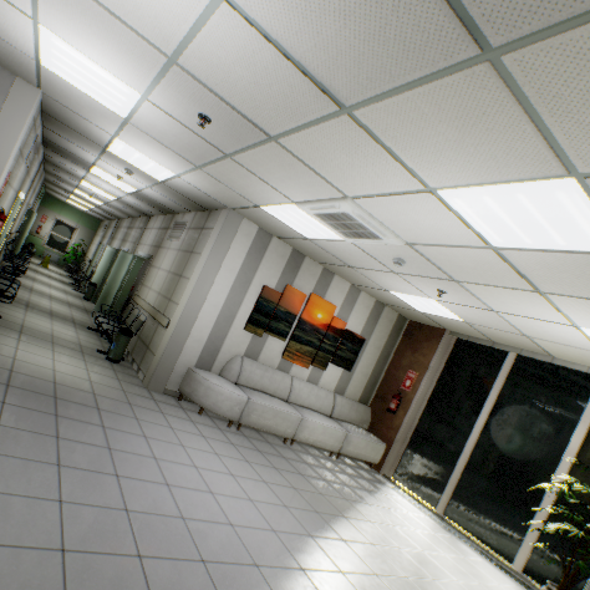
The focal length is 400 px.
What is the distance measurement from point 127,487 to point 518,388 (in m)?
6.68

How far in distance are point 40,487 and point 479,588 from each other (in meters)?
5.05

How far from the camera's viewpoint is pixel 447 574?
4.70 metres

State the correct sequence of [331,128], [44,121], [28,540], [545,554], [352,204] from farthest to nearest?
[44,121], [545,554], [352,204], [331,128], [28,540]

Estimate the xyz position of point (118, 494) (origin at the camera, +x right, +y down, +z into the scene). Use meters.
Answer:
(-1.45, 1.64, 3.01)

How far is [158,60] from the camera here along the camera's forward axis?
3167 mm

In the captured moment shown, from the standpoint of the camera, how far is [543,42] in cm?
184

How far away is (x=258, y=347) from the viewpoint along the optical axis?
24.1 feet

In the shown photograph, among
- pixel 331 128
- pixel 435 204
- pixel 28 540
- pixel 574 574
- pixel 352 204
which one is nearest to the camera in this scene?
pixel 28 540

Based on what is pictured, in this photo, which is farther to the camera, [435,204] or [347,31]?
[435,204]

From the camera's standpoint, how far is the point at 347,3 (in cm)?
201

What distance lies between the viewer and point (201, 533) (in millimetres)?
3053

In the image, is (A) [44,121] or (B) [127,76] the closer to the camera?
(B) [127,76]

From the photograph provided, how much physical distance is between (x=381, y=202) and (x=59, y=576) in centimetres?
378

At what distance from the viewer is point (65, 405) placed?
4.17 meters

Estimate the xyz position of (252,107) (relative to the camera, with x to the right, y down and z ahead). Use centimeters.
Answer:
(-36, -148, 327)

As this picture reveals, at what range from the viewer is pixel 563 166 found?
8.19 feet

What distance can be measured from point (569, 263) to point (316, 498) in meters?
3.83

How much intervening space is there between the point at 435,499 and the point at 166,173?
7423mm

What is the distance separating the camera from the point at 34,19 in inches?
133

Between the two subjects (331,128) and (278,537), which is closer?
(331,128)

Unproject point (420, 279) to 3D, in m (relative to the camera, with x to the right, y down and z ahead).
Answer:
(1.73, -0.19, 5.89)

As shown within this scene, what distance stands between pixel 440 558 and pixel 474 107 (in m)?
5.28
